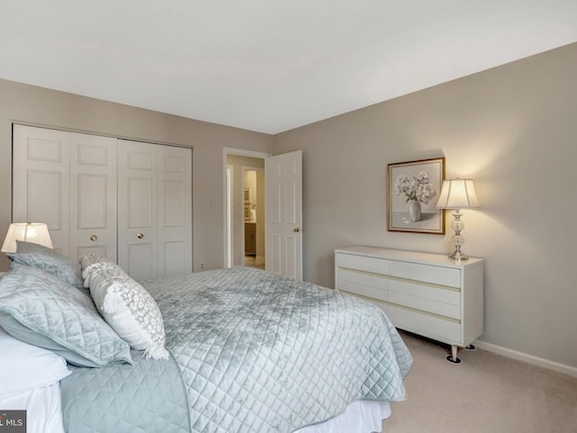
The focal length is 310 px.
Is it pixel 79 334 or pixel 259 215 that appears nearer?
pixel 79 334

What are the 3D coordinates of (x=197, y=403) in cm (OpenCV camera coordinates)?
(-33, 67, 111)

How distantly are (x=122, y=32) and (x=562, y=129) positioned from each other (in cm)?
323

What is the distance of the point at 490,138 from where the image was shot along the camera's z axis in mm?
2683

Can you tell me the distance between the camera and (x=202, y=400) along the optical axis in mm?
1120

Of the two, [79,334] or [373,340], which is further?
[373,340]

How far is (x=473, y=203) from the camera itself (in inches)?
102

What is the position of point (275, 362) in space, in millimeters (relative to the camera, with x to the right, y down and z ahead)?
(-57, 622, 1321)

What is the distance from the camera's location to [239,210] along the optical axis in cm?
604

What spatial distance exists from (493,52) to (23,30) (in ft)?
11.0

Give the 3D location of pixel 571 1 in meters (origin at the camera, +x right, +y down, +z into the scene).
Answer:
(1.64, -1.25, 1.85)

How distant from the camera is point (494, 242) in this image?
2.68 meters

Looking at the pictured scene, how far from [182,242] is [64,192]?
1370 mm

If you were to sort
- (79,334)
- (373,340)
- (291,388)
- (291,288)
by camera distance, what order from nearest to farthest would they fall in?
(79,334) → (291,388) → (373,340) → (291,288)

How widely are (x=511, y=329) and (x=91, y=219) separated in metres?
4.09

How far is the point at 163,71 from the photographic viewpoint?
2.64 metres

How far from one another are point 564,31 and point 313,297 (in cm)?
247

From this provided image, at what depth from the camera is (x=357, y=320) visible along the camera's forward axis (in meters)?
1.69

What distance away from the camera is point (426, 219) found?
3088 mm

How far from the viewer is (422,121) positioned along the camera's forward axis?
3.13 m

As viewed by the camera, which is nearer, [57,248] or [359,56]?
[359,56]

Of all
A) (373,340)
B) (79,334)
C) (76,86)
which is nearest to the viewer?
(79,334)

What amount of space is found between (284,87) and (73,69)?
6.01ft
